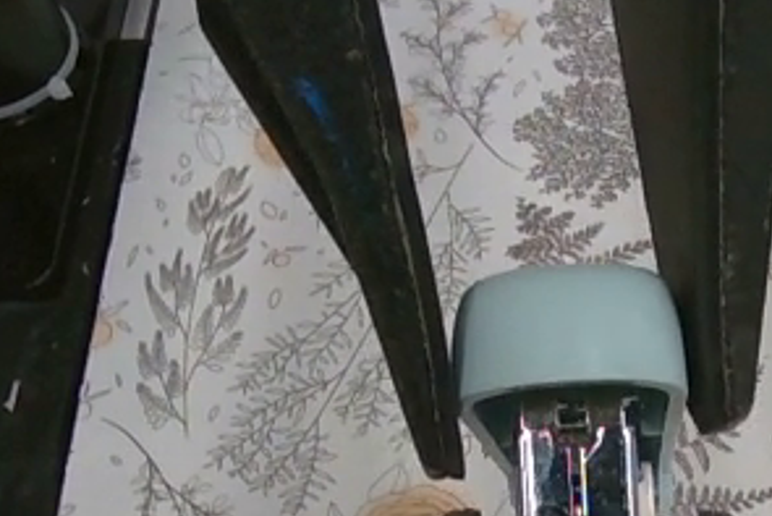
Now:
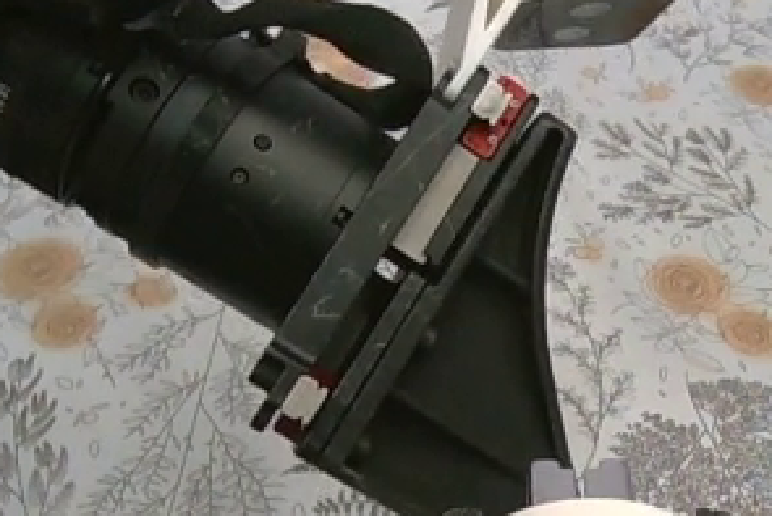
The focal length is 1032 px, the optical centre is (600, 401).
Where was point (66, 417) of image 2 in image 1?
[258, 252]
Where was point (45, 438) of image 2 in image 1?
[230, 271]
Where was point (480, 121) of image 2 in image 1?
moved
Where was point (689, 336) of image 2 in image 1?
out of view
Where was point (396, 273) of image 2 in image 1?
hidden
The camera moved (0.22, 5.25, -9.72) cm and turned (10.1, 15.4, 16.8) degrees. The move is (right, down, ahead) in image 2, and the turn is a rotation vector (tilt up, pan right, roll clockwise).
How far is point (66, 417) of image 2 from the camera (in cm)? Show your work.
Same point in image 1: (258, 252)
Lens distortion: small
With the camera's turn undone = (258, 252) rotated by (-10.1, -15.4, -16.8) degrees = (-91, 590)
Shift in y = 590 − 417 = 173 px
Pixels from centre = 590 − 401 = 189 px
Depth = (focal length × move down − pixels from centre × move ahead) ÷ shift = (1032 × 5.25 − 189 × (-9.72)) ÷ 173 = (5418 − (-1837.08)) ÷ 173 = 7255.08 ÷ 173 = 41.9 cm
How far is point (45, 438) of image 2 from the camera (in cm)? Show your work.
Same point in image 1: (230, 271)
Lens distortion: small
With the camera's turn undone = (230, 271) rotated by (-10.1, -15.4, -16.8) degrees = (-122, 621)
Shift in y = 621 − 438 = 183 px
Pixels from centre = 621 − 401 = 220 px
Depth = (focal length × move down − pixels from centre × move ahead) ÷ shift = (1032 × 5.25 − 220 × (-9.72)) ÷ 183 = (5418 − (-2138.4)) ÷ 183 = 7556.4 ÷ 183 = 41.3 cm
